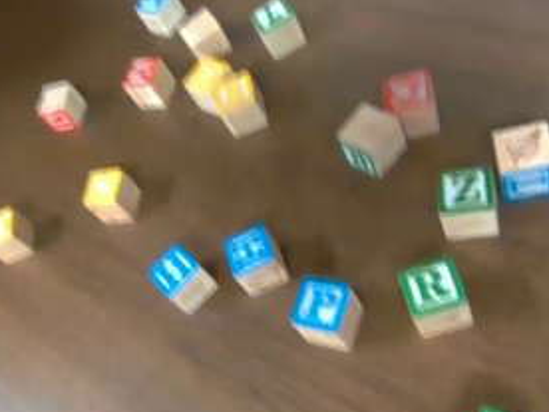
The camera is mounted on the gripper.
Tell which is farther away: point 176,118 or point 359,144.
A. point 176,118 B. point 359,144
A. point 176,118
Give me the depth of point 132,217.
A. 51.9 centimeters B. 35.1 centimeters C. 23.7 centimeters
A. 51.9 centimeters
How far back from the lens is point 152,411?
A. 42.4 centimeters B. 62.2 centimeters
A. 42.4 centimeters
the depth at point 126,72?
A. 62.1 centimeters B. 21.4 centimeters C. 36.5 centimeters D. 105.8 centimeters
A. 62.1 centimeters
For this image, determine the depth of point 506,341.
A. 20.0 centimeters B. 37.3 centimeters
B. 37.3 centimeters
